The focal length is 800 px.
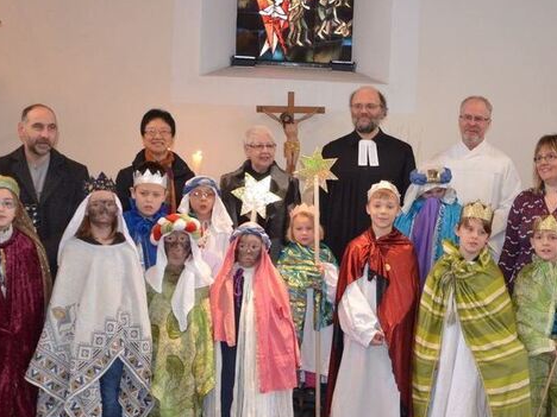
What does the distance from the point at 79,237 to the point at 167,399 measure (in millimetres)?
1067

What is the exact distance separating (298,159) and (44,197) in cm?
280

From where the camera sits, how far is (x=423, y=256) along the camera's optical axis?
523 centimetres

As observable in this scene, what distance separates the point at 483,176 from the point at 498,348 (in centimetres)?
159

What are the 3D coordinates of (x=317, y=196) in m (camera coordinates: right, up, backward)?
(0.24, 0.07, -5.02)

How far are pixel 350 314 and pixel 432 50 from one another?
3.53 meters

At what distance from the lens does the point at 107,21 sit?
288 inches

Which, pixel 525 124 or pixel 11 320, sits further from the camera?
pixel 525 124

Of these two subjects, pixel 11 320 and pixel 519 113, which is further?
pixel 519 113

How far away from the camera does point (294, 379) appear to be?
4.86 metres

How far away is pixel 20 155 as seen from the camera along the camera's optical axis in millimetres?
5215

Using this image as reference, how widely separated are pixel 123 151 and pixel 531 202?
3940mm

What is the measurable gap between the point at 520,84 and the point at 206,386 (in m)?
4.38

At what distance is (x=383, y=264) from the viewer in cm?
480

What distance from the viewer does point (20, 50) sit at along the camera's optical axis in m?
7.32

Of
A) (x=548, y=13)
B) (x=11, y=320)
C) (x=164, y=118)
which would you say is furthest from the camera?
(x=548, y=13)

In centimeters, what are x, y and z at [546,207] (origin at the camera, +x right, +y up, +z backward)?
(165, 1, -487)

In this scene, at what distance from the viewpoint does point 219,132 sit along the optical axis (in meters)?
7.47

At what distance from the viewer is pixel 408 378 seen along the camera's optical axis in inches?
188

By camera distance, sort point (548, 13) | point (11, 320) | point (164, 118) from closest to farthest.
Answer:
point (11, 320)
point (164, 118)
point (548, 13)

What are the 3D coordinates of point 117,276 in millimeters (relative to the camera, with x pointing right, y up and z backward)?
(-912, -385, -4576)

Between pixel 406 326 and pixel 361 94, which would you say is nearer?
pixel 406 326

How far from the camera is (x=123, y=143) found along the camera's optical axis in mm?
7420
